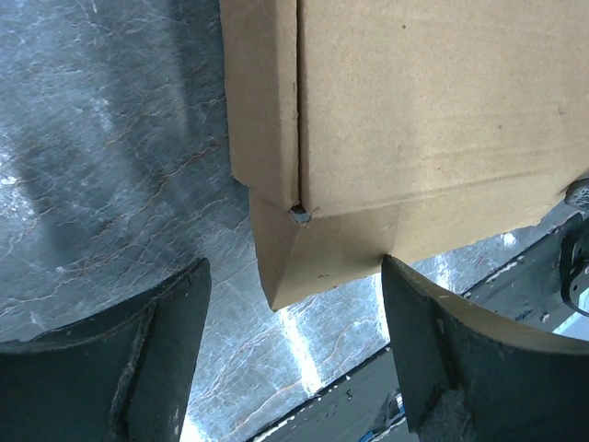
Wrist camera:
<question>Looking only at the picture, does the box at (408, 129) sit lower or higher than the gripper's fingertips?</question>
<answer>Higher</answer>
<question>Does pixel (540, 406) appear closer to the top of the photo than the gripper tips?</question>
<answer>No</answer>
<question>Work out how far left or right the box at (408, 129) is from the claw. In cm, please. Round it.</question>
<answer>Right by 4cm</answer>
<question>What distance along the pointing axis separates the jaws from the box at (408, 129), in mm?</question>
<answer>Around 13mm</answer>
